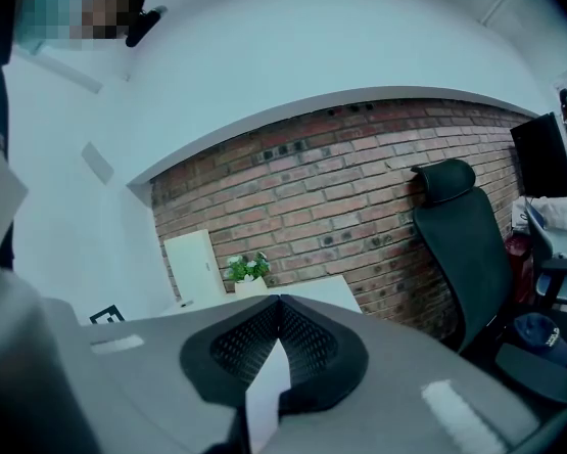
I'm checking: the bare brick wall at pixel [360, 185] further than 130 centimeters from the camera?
No
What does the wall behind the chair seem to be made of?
It seems to be made of reddish-brown bricks.
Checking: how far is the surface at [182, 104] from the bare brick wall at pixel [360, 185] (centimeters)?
86.1 centimeters
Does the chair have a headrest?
Yes, it does.
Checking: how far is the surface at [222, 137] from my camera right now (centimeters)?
55.4 centimeters
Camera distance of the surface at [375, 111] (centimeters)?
53.7 centimeters
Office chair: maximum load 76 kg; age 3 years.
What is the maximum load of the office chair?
The office chair's maximum load is 76 kg.
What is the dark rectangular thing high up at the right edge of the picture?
It looks like a black screen or monitor.
